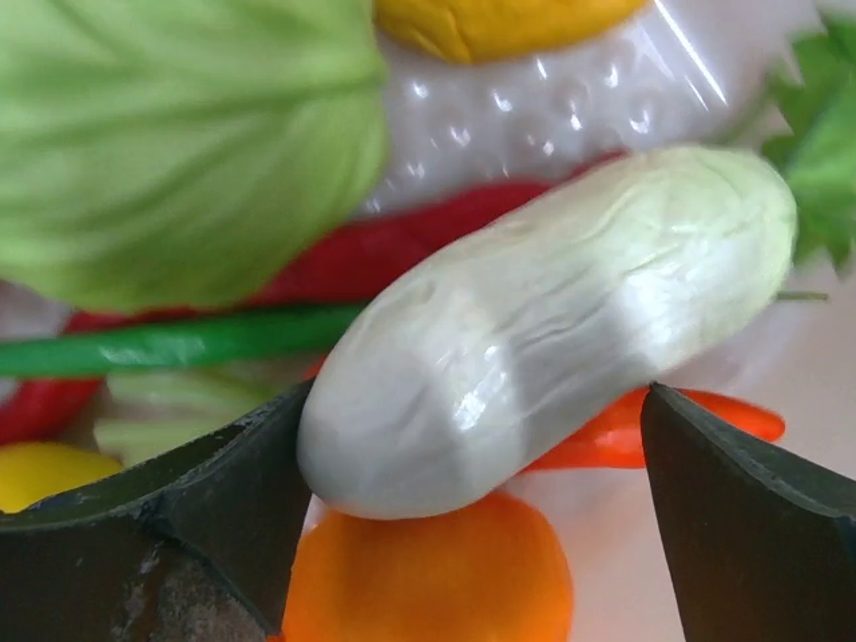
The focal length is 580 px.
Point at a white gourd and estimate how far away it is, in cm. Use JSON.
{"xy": [618, 274], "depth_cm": 11.6}
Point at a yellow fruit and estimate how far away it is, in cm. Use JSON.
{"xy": [472, 32], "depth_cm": 14.1}
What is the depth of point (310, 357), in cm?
15.9
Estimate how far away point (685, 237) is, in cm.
12.1
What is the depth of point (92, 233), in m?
0.098
